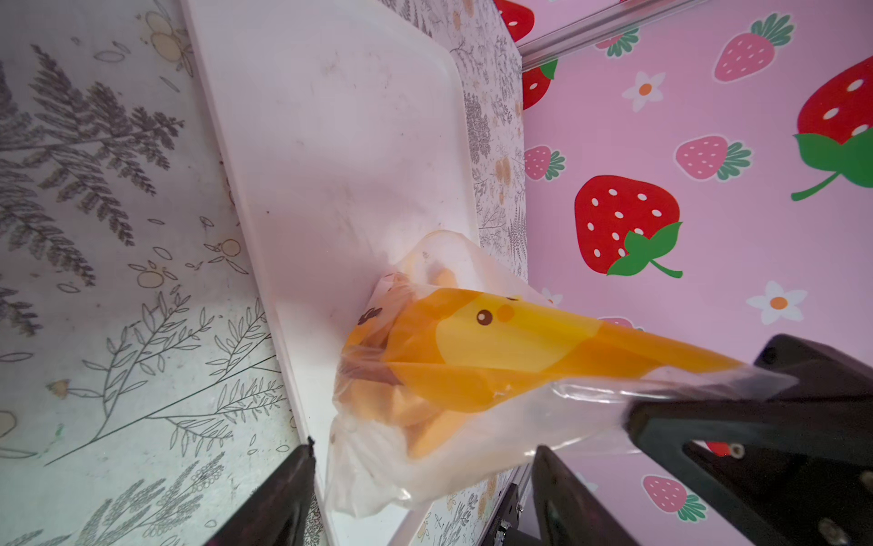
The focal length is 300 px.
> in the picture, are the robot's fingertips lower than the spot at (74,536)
No
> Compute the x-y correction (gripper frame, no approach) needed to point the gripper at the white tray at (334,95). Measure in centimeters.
Left by 5.9 cm and up by 10.1 cm
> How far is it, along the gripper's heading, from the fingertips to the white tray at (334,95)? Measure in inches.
~6.6 in
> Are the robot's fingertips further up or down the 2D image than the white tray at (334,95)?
Down
